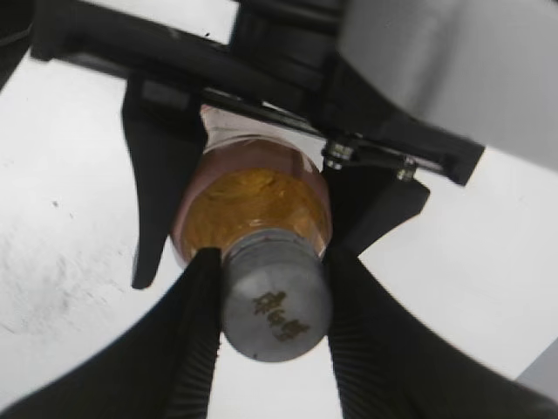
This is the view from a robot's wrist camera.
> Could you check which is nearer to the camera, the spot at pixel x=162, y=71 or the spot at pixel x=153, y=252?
the spot at pixel x=162, y=71
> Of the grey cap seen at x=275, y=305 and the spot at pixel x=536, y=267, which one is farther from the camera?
the spot at pixel x=536, y=267
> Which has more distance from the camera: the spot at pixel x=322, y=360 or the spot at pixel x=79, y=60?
the spot at pixel x=322, y=360
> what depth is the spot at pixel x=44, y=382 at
339 millimeters
